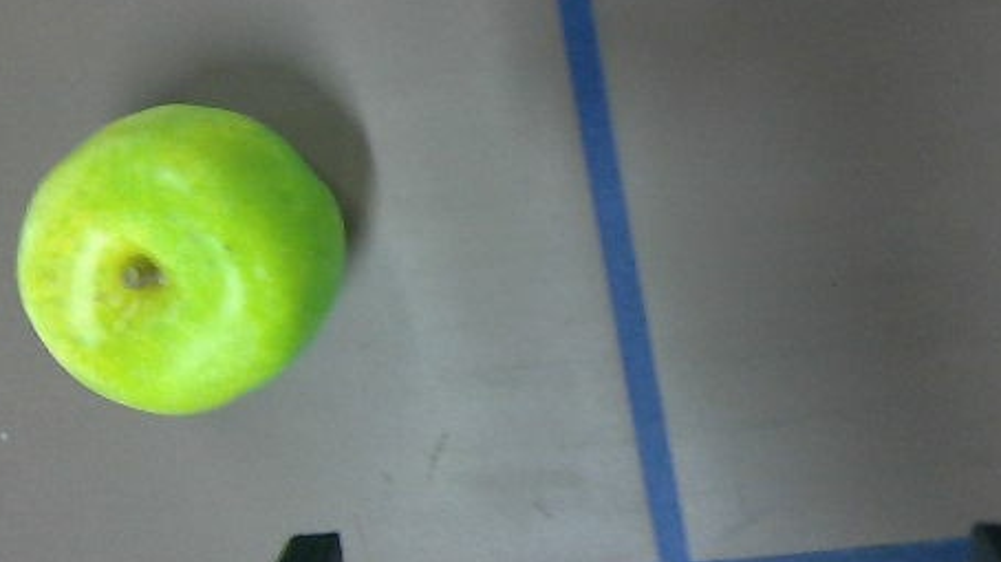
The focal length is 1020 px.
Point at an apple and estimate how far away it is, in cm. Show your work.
Position in the image: (179, 258)
Opposite edges: (67, 369), (290, 146)
Span in the image = √((290 - 67)² + (369 - 146)²) = 315 px
Physical span ≈ 8.0 cm
Depth = focal length × physical span / span in the image = 1020 × 8.0 / 315 = 25.9 cm
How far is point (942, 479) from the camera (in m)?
0.315
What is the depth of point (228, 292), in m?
0.255
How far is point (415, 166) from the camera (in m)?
0.308
